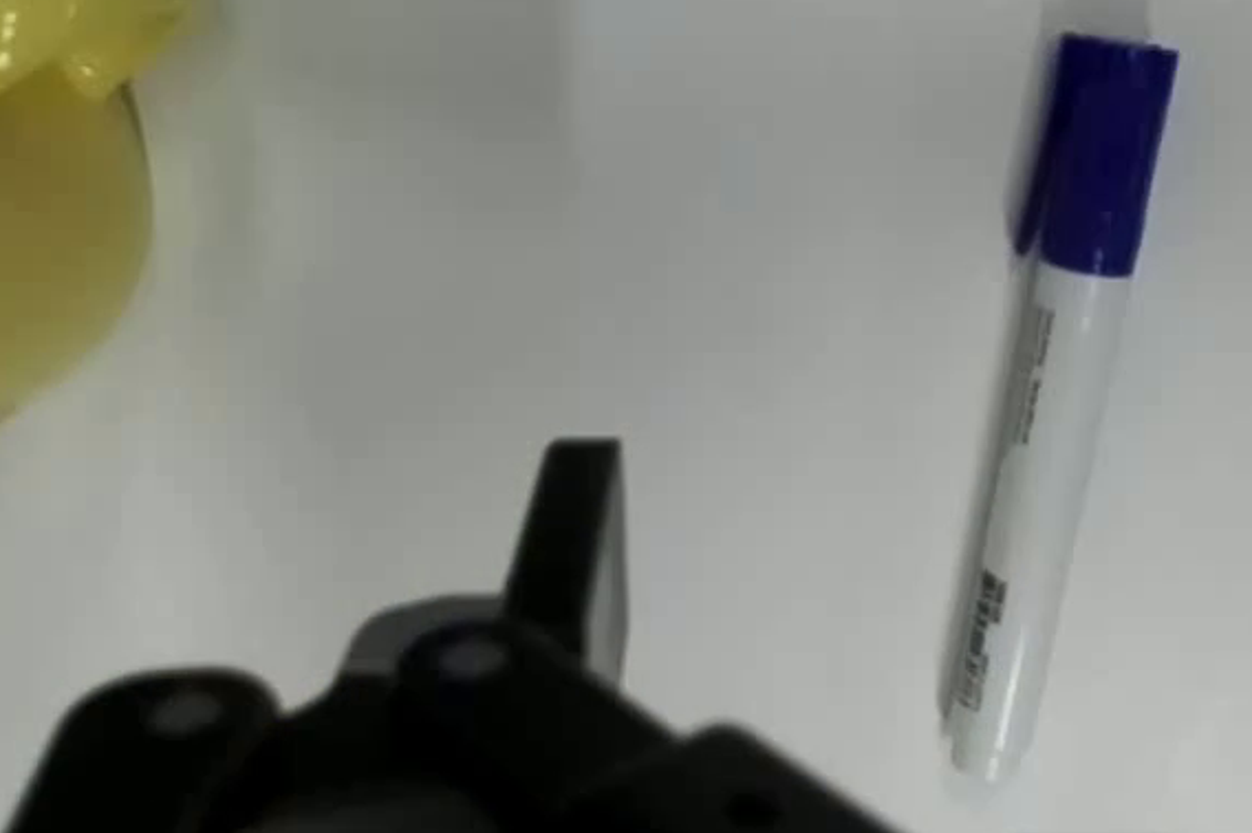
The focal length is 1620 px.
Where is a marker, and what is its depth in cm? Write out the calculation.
Pixel: (1054, 433)
Endpoints: (998, 376), (1104, 397)
Span in the image = sqrt((1104 - 998)^2 + (397 - 376)^2) = 108 px
Physical span: about 1.8 cm
Distance = focal length * physical span / span in the image = 1620 * 1.8 / 108 = 27.0 cm
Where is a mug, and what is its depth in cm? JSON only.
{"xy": [31, 232], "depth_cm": 23.1}
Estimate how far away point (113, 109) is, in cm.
26.5
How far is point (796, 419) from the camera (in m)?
0.284
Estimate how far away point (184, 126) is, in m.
0.278
